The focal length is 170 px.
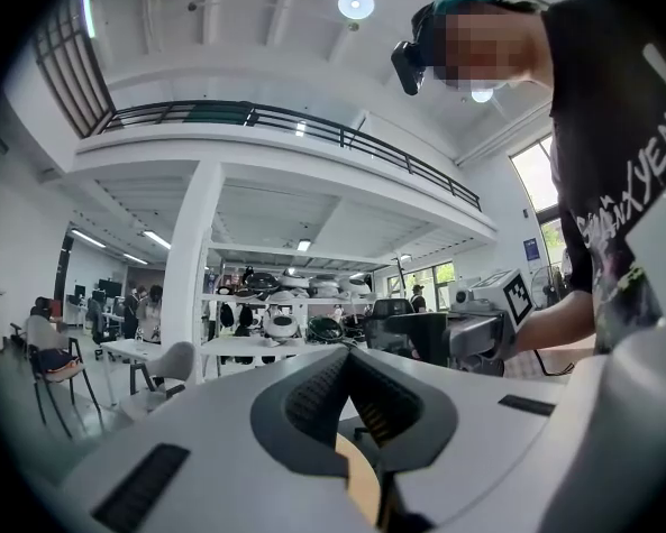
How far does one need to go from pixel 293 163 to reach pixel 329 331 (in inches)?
68.19

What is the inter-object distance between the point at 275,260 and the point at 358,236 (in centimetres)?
224.0

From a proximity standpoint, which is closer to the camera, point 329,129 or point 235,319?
point 235,319

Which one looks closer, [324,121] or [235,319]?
[235,319]

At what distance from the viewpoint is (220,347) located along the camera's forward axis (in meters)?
1.246

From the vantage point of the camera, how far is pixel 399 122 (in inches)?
115.61

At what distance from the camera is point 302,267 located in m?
2.124

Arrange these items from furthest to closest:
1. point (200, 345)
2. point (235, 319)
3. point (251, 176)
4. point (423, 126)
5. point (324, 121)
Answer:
point (423, 126), point (324, 121), point (235, 319), point (251, 176), point (200, 345)

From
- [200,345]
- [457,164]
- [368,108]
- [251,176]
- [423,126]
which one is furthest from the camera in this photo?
[457,164]

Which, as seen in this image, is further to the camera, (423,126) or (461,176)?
(461,176)

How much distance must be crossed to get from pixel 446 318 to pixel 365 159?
2.069 m

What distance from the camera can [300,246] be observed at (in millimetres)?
3270

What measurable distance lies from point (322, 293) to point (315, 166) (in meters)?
1.323

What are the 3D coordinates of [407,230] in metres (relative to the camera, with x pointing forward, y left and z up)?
(3.335, -1.555, 0.762)

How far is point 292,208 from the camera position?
259.6 centimetres

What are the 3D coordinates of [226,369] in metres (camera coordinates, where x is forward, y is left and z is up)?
(1.572, 1.196, -1.139)

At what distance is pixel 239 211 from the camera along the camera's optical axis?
8.498 ft

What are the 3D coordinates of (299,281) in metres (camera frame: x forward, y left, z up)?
(1.610, 0.322, -0.140)

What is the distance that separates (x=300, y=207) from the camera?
257.9cm

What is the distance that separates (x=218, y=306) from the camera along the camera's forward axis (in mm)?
1659

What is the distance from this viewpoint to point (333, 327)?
5.452 feet

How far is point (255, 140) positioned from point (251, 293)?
1.475 metres

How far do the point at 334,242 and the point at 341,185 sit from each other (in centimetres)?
218.4
